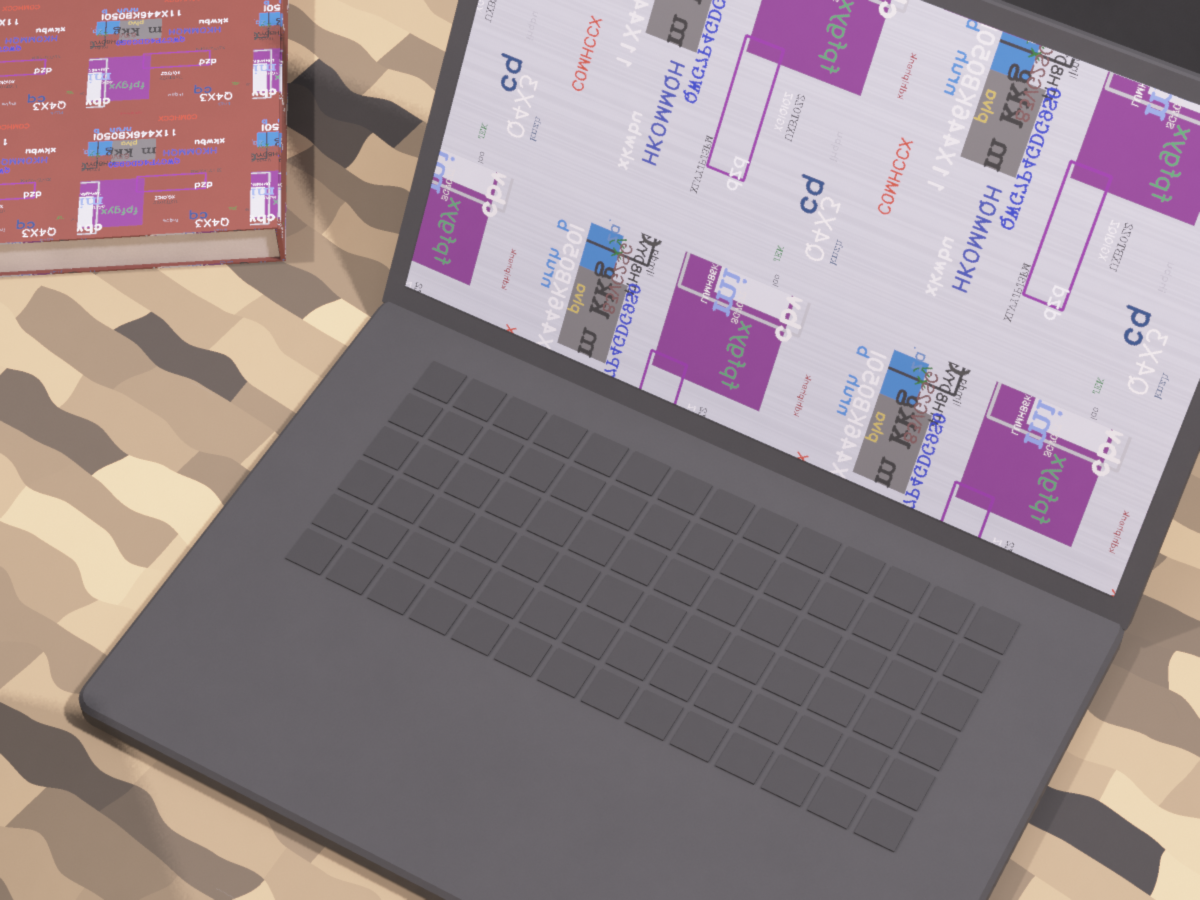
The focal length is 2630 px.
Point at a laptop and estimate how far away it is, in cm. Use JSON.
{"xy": [712, 462], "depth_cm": 105.3}
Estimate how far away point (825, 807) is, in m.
0.960
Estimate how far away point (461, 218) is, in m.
1.078
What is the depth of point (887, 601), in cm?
101.2
